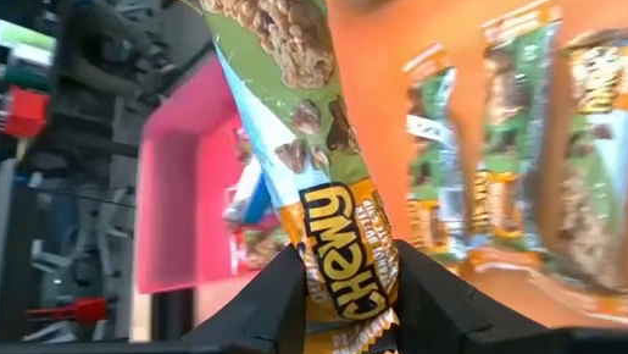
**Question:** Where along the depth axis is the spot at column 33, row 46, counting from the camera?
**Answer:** Approx. 189.2 cm.

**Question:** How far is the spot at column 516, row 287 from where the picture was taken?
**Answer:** Approx. 19.5 cm.

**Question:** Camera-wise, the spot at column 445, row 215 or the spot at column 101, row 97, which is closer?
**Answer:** The spot at column 445, row 215.

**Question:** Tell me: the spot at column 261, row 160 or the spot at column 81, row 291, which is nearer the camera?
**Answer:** The spot at column 261, row 160.

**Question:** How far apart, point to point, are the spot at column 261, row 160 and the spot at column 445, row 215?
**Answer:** Approx. 14.5 cm.

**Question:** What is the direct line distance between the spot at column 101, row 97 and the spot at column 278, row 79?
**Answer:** Approx. 320.4 cm.

